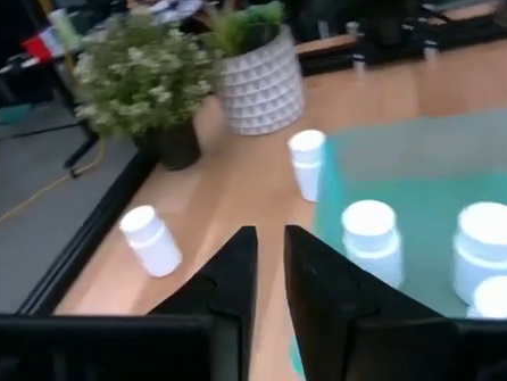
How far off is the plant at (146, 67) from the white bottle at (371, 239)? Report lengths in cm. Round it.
31 cm
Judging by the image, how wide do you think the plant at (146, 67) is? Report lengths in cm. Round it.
16 cm
